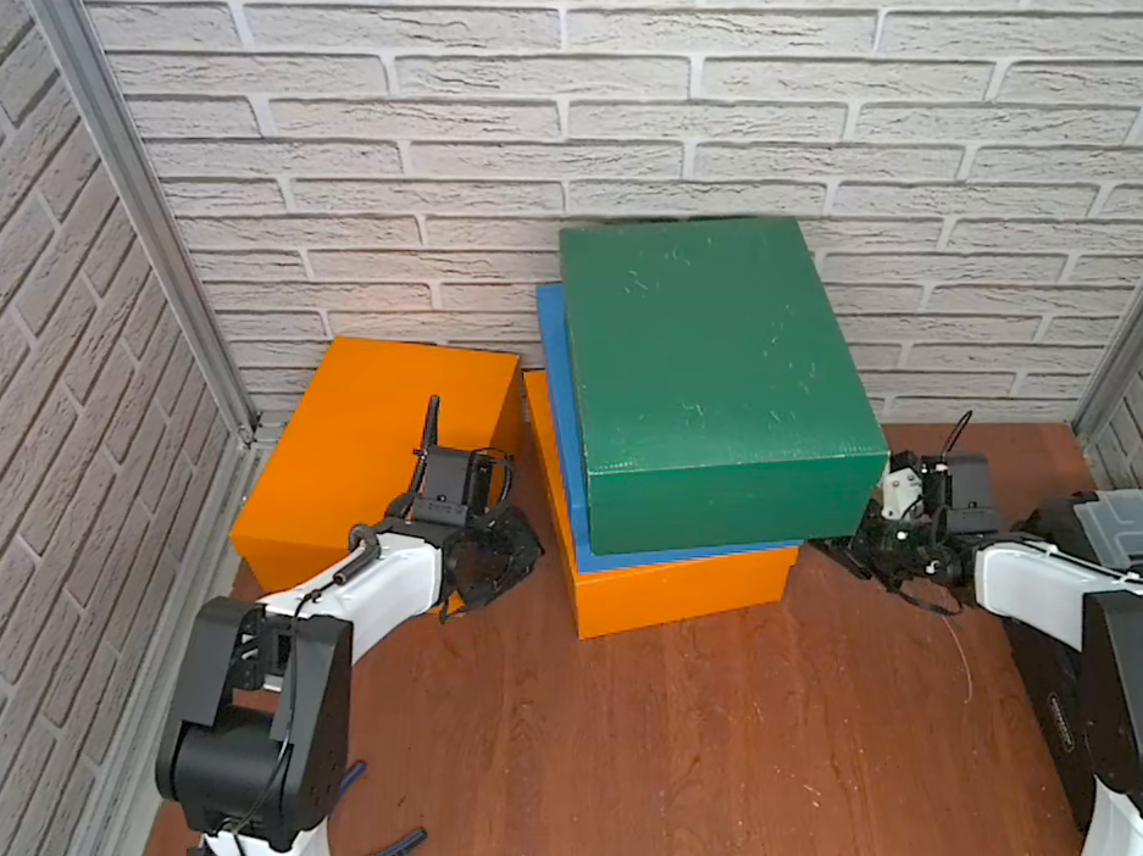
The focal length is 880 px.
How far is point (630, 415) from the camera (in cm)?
74.2
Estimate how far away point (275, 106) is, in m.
0.929
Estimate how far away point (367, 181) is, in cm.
99.7
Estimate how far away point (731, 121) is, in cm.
94.4
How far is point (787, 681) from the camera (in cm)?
98.3
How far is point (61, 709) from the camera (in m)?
0.877
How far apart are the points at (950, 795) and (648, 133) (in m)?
0.766
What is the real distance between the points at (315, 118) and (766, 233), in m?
0.496
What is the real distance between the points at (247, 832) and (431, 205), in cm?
73.1
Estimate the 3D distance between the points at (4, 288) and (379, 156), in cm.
39.3
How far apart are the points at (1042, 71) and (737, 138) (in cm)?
31.3
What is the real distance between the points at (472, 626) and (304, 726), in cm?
52.2
